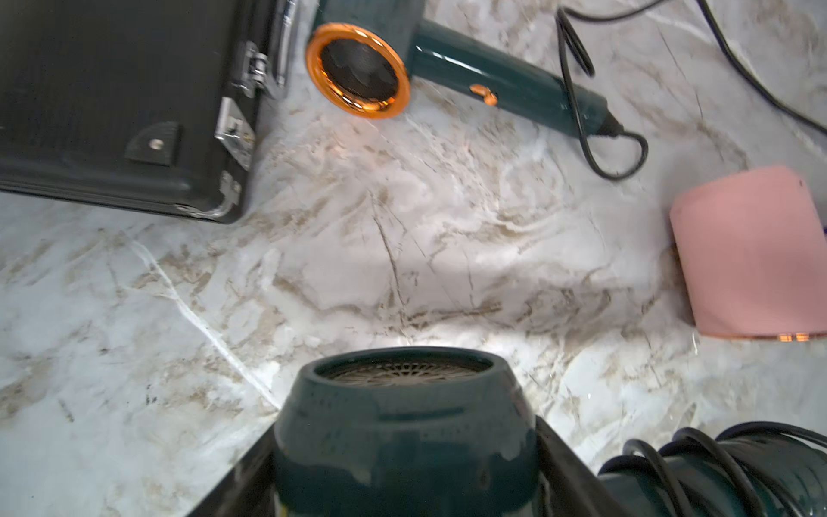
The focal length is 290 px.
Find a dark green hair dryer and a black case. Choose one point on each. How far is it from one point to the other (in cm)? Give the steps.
Dark green hair dryer: pixel (374, 44), depth ≈ 18.6 cm
Black case: pixel (119, 76), depth ≈ 16.6 cm
Offset in the image plane ≈ 14.7 cm
Depth offset = 18.6 − 16.6 = 2.0 cm
Distance = √(offset in the image plane² + depth offset²) = √(14.7² + 2.0²) = 14.8 cm
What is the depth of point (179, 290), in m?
0.21
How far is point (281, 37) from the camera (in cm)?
24.1
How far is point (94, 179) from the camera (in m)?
0.16
